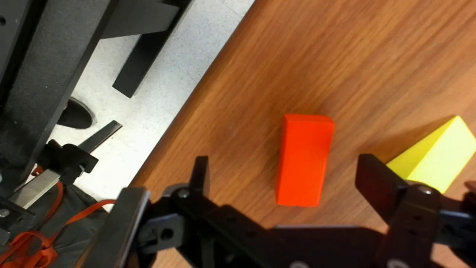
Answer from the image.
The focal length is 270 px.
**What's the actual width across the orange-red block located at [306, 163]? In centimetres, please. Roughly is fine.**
3 centimetres

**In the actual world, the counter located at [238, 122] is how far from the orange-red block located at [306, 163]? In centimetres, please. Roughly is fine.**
5 centimetres

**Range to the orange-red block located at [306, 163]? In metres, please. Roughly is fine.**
0.17 metres

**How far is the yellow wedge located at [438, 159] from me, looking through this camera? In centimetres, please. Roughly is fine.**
17 centimetres

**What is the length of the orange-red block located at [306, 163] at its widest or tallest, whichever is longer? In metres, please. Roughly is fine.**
0.06 metres

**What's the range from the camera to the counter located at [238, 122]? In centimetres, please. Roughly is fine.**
18 centimetres

